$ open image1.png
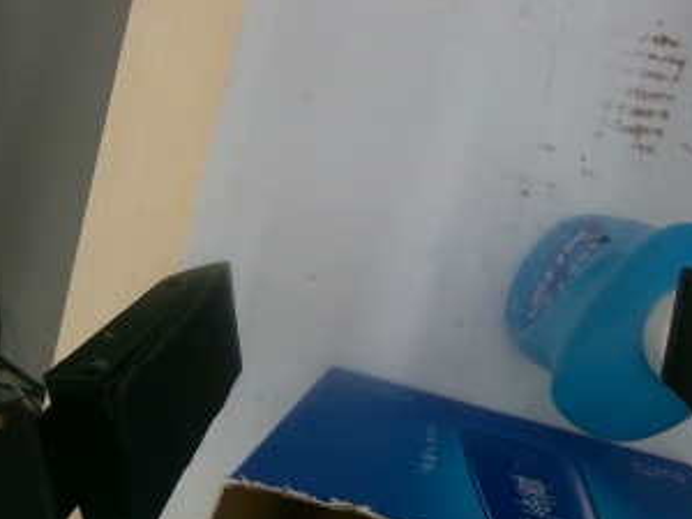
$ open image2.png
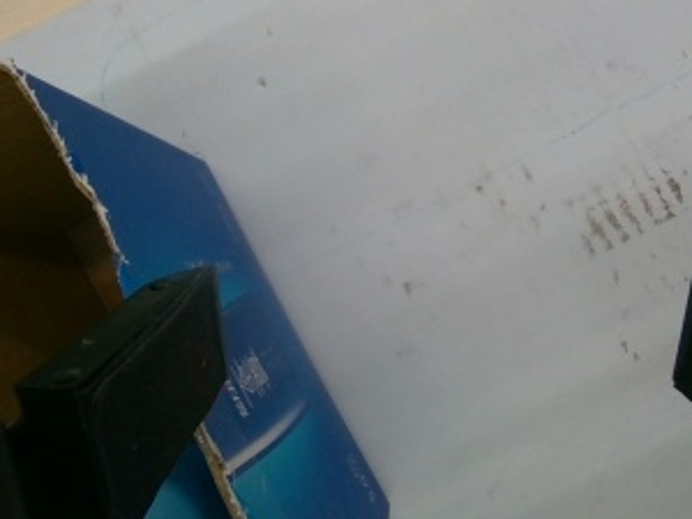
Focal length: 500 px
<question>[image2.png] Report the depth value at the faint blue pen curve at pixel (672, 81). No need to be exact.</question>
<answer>30 centimetres</answer>
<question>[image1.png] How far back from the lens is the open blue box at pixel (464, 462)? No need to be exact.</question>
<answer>24 centimetres</answer>
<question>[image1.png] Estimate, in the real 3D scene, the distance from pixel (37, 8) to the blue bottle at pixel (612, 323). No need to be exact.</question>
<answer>130 centimetres</answer>
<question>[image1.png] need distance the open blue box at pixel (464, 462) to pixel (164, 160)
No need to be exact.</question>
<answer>27 centimetres</answer>
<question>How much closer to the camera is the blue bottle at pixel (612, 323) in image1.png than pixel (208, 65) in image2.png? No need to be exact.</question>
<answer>14 centimetres</answer>
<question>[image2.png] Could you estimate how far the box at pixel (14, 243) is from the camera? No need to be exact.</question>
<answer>26 centimetres</answer>
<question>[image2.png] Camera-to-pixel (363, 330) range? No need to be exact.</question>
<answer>32 centimetres</answer>
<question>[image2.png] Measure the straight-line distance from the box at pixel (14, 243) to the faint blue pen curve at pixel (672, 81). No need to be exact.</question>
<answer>39 centimetres</answer>
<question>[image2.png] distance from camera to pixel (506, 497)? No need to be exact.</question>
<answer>32 centimetres</answer>
